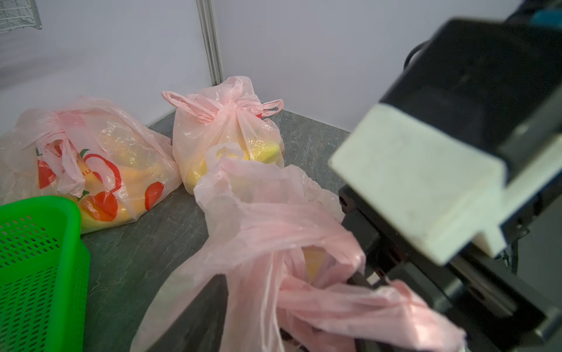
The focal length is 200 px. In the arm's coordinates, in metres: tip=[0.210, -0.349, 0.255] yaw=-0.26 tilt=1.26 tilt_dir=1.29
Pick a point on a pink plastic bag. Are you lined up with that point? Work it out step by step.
Pink plastic bag: at (219, 115)
Spot straight below the gripper: (274, 350)
Offset right in the image ≈ -0.108 m
Offset up in the image ≈ 0.284 m
Image right, in the arm's axes = (cos(yaw), sin(yaw)) = (cos(-0.26), sin(-0.26)) = (0.966, -0.257)
Image up, in the arm's axes = (-sin(yaw), cos(yaw)) = (0.257, 0.966)
Move = offset right · image right + offset up · image up = -0.108 · (0.966, -0.257) + 0.284 · (0.257, 0.966) = (-0.031, 0.302) m
New position = tip + move = (0.210, -0.349) + (-0.031, 0.302) = (0.179, -0.047) m
Distance to move = √((-0.031)² + 0.302²) = 0.304 m
Lined up (within 0.02 m)? 0.304 ≥ 0.02, so no
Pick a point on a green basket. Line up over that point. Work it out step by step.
Green basket: at (49, 232)
Spot straight below the gripper: (274, 350)
Offset right in the image ≈ -0.343 m
Offset up in the image ≈ 0.121 m
Image right, in the arm's axes = (cos(yaw), sin(yaw)) = (cos(-0.26), sin(-0.26)) = (0.966, -0.257)
Image up, in the arm's axes = (-sin(yaw), cos(yaw)) = (0.257, 0.966)
Move = offset right · image right + offset up · image up = -0.343 · (0.966, -0.257) + 0.121 · (0.257, 0.966) = (-0.300, 0.205) m
New position = tip + move = (0.210, -0.349) + (-0.300, 0.205) = (-0.090, -0.144) m
Distance to move = √((-0.300)² + 0.205²) = 0.363 m
Lined up before the move (within 0.02 m)? 0.363 ≥ 0.02, so no
